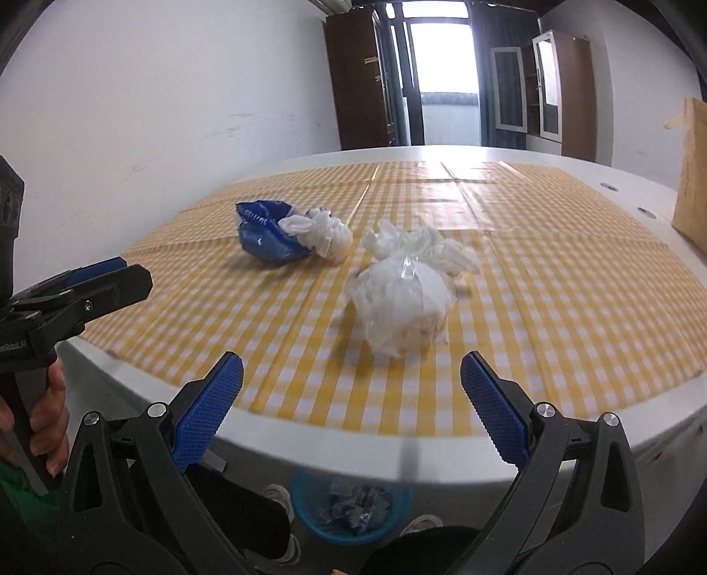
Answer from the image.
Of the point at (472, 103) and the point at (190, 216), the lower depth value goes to the point at (190, 216).
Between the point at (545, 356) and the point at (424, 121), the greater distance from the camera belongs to the point at (424, 121).
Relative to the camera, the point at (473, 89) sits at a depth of 2.57 m.
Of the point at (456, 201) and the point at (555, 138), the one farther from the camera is the point at (555, 138).
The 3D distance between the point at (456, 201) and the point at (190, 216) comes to 0.64 m.
